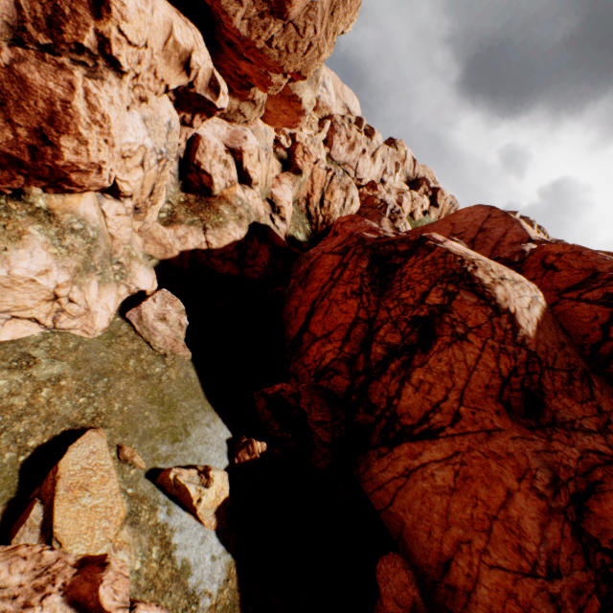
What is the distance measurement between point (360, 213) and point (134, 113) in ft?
118

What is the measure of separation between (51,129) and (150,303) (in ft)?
25.0

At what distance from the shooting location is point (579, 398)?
13.5 meters

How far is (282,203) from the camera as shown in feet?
103

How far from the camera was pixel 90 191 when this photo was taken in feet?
38.2

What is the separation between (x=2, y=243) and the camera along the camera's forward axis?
9656 mm

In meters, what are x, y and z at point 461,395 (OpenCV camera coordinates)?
(7.20, 4.13, 14.27)

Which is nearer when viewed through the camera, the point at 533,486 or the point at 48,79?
the point at 48,79

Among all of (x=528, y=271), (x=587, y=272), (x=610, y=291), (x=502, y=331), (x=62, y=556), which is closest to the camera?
(x=62, y=556)

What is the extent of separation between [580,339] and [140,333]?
23.9 m

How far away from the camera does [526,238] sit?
1320 inches

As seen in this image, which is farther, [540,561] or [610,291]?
[610,291]

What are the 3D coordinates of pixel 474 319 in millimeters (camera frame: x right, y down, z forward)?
(7892, 607, 14391)

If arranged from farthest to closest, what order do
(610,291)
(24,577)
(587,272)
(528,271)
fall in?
(528,271)
(587,272)
(610,291)
(24,577)

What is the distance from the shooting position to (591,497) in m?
12.0

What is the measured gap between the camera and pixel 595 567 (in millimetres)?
11234

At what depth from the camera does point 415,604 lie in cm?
982

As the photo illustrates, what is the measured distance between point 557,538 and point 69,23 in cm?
2249

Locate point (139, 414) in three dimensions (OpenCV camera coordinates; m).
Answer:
(-6.15, 3.96, 11.27)

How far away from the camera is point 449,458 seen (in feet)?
44.8

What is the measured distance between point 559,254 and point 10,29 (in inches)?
1153

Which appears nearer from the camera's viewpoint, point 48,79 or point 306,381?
point 48,79

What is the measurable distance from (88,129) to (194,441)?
11.1 meters
